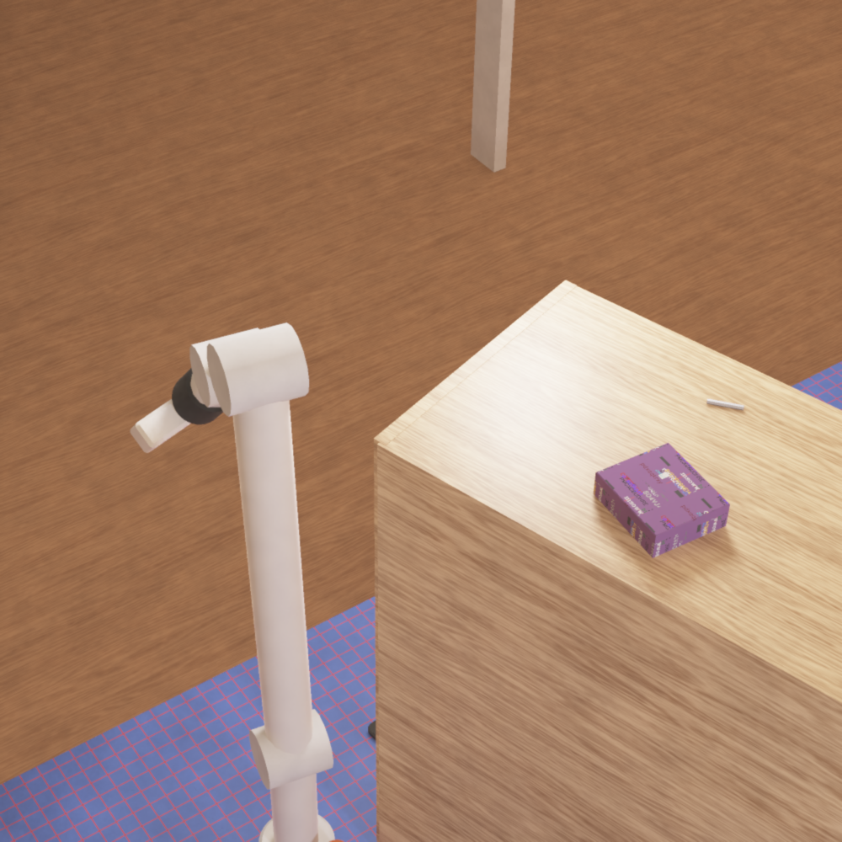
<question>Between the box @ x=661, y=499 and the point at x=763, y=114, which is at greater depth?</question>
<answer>the point at x=763, y=114</answer>
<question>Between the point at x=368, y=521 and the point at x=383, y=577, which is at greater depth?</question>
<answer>the point at x=368, y=521</answer>
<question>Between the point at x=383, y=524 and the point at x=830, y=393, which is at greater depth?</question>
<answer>the point at x=830, y=393</answer>
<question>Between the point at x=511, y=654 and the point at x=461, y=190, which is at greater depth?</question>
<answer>the point at x=461, y=190</answer>
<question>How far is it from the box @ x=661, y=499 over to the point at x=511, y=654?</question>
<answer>0.22 metres</answer>
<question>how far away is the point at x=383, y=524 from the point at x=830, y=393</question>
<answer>1.17 metres</answer>
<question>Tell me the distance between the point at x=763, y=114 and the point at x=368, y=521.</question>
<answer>1.80 metres</answer>
